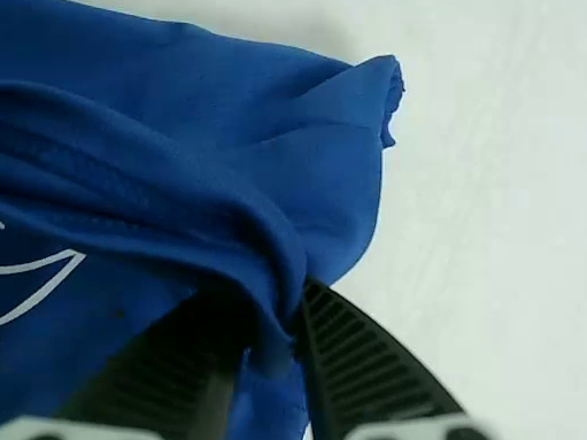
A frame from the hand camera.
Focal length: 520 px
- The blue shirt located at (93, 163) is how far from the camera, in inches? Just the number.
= 4.9
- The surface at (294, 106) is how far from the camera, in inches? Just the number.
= 6.5
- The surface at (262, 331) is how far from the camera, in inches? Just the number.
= 4.9
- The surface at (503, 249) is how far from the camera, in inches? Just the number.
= 8.1
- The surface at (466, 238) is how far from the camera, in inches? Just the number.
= 8.0
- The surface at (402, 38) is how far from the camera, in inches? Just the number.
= 7.6
